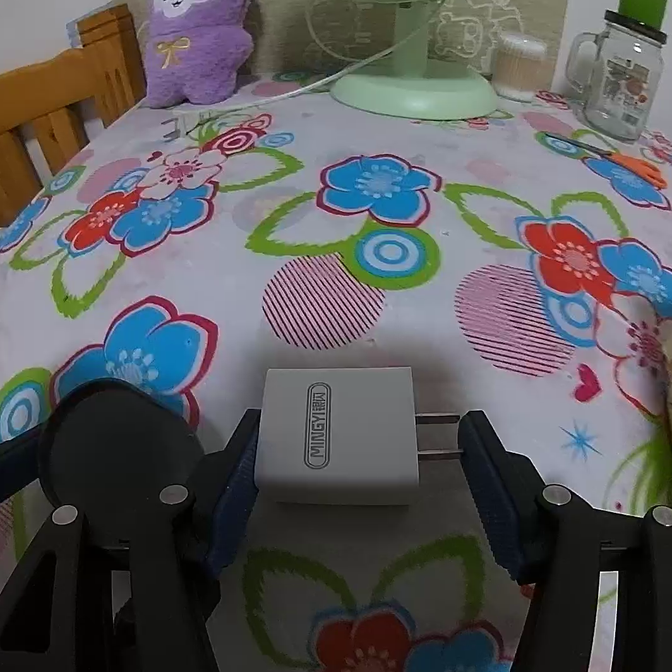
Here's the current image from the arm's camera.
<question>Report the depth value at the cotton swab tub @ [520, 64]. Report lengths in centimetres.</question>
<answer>About 33.6 cm from the camera.</answer>
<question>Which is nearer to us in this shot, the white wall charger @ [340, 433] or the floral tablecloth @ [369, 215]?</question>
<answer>The white wall charger is closer to the camera.</answer>
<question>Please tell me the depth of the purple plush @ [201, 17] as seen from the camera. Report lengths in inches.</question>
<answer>It's 11.2 in away.</answer>
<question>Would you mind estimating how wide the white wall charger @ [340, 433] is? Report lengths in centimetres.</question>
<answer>Somewhere near 4.5 cm.</answer>
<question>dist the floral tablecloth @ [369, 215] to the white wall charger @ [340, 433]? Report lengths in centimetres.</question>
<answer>Close to 14.0 cm.</answer>
